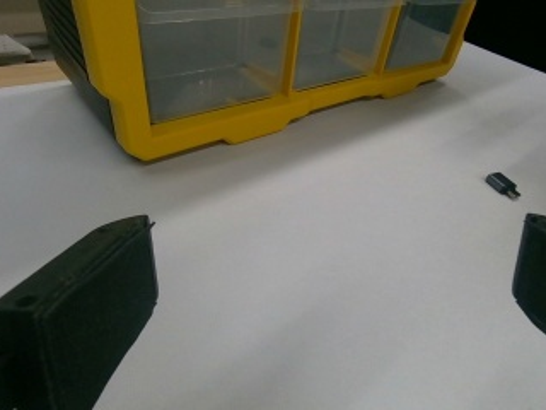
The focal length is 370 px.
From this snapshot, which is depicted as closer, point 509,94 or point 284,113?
point 284,113

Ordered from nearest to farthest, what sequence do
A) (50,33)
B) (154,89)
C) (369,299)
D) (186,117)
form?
(369,299) → (154,89) → (186,117) → (50,33)

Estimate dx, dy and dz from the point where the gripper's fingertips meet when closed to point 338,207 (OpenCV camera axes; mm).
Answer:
(27, -6, 133)

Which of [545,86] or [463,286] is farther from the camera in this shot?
[545,86]

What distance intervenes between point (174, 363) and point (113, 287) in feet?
0.33

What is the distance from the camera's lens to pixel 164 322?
17.2 centimetres

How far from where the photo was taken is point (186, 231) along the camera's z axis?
215mm

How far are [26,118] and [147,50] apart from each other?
135 millimetres

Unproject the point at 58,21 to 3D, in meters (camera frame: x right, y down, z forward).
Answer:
(-0.144, -0.124, 0.257)

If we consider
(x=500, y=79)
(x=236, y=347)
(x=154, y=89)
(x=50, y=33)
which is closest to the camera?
(x=236, y=347)

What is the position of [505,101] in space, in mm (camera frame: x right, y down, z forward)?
(277, -123, 422)

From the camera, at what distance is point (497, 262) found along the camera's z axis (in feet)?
0.72

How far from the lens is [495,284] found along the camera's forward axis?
20.7cm

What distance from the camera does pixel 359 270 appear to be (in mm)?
206

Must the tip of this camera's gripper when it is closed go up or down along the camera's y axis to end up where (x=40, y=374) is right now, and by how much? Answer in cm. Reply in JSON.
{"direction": "down", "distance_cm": 1.7}

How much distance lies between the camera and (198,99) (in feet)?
0.86

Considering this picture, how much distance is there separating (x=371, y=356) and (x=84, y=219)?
0.17 m

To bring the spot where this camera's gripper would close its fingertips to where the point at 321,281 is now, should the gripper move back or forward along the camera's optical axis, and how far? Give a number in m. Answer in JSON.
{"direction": "forward", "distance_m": 0.085}

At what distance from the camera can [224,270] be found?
0.20 metres

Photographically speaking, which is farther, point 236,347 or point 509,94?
point 509,94

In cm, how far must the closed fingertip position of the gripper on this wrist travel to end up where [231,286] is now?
9.2

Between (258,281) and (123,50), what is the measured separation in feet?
0.46

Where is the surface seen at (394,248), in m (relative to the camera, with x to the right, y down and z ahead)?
(0.074, 0.027, 0.222)

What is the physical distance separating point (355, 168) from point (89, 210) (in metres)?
0.18

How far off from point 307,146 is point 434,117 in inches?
6.22

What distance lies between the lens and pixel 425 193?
267mm

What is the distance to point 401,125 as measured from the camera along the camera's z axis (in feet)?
1.13
